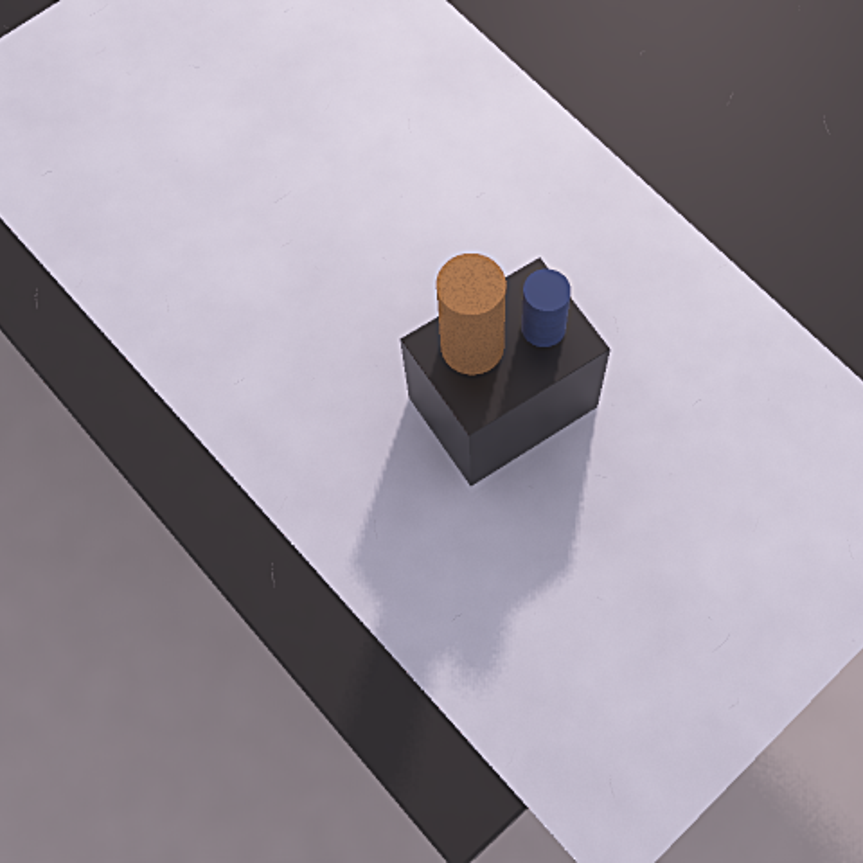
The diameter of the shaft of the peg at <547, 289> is 1in.
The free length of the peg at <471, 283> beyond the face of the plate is 3in.
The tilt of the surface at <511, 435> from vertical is 0°.
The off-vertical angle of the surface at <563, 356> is 90°.
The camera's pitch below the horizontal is 69°.
